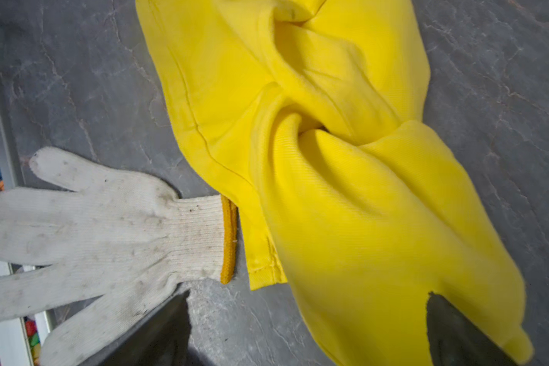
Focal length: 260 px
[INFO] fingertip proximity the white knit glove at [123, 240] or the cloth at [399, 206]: The cloth
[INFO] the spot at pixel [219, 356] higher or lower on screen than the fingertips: Lower
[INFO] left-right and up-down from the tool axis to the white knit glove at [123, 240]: Left 151 mm, then down 61 mm
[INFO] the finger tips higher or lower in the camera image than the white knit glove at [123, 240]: Lower
